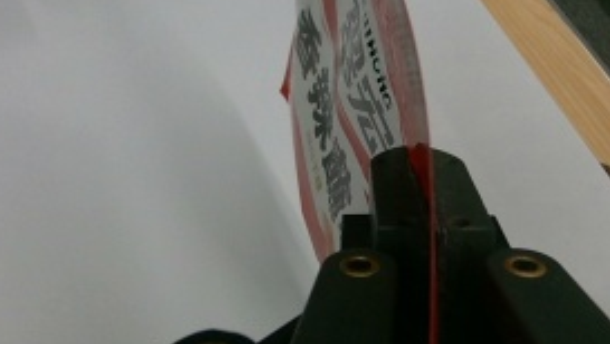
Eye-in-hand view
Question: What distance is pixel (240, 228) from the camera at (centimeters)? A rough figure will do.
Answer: I'd say 35 centimeters.

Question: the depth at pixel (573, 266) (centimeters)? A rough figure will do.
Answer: Around 35 centimeters.

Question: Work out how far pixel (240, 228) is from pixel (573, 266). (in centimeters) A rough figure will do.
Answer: Around 25 centimeters.

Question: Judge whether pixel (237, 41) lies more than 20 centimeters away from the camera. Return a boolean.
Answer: True

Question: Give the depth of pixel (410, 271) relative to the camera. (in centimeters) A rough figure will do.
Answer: Maybe 8 centimeters.

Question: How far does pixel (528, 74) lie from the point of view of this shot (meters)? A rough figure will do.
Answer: Roughly 0.41 meters from the viewpoint.

